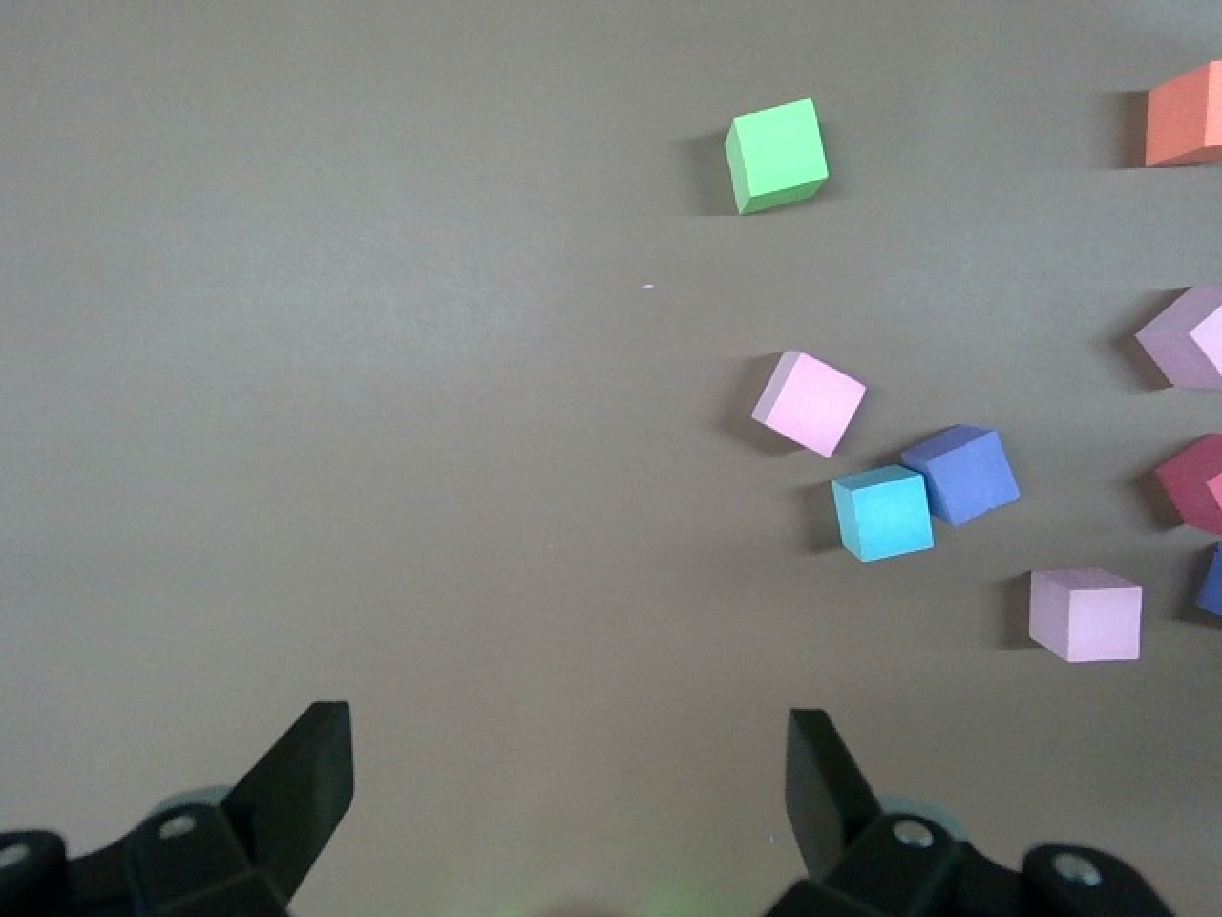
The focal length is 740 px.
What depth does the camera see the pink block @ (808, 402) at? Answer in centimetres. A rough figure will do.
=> 58 cm.
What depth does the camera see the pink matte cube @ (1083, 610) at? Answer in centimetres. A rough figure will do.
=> 60 cm.
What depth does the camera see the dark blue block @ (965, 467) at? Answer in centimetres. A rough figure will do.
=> 59 cm.
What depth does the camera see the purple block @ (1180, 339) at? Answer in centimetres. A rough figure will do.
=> 58 cm.
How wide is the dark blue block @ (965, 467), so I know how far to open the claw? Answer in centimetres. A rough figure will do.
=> 7 cm.
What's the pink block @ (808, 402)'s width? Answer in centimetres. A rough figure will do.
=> 7 cm.
